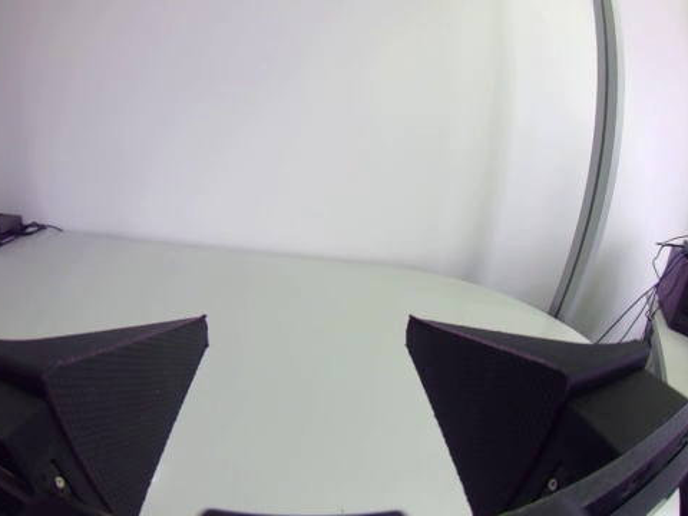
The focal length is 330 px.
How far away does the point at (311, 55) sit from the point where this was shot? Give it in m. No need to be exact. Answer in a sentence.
The distance from the camera to the point at (311, 55) comes out to 0.62 m.
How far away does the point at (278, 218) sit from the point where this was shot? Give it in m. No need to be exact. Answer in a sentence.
From the lens, the point at (278, 218) is about 0.78 m away.
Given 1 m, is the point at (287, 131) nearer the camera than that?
yes
